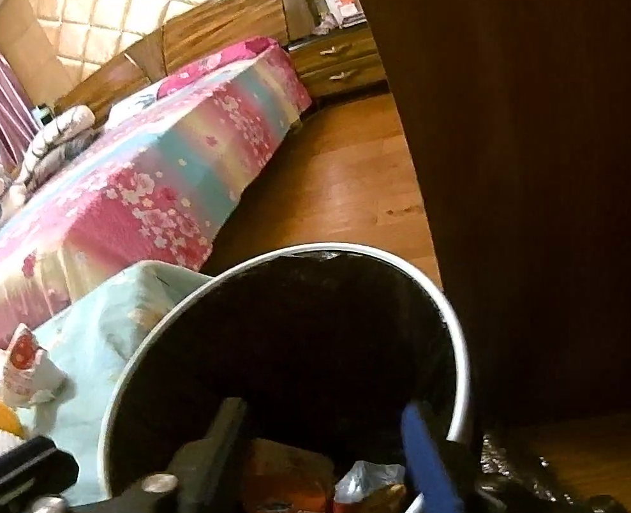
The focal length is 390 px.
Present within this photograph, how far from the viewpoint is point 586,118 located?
238 mm

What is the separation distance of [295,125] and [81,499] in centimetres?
171.9

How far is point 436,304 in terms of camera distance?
15.1 centimetres

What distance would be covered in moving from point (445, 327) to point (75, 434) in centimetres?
24.1

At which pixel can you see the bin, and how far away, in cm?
(455, 341), 13.4 cm

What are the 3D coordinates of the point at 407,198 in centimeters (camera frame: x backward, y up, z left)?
(-106.9, 16.5, -25.3)

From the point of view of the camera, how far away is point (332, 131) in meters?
1.605

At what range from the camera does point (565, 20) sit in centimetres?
19.7

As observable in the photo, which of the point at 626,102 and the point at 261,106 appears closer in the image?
the point at 626,102

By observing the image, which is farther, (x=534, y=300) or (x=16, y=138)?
(x=16, y=138)

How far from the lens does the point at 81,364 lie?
265 mm

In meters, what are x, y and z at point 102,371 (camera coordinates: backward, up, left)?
(-0.249, -0.079, 0.157)

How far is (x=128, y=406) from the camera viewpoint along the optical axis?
0.612ft

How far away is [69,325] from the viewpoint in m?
0.325

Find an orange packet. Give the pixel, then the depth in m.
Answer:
(283, 488), 0.205 m

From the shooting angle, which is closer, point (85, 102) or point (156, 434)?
point (156, 434)

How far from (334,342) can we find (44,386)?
0.765ft

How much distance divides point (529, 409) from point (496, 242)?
26.3 centimetres

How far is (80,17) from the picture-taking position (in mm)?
1956
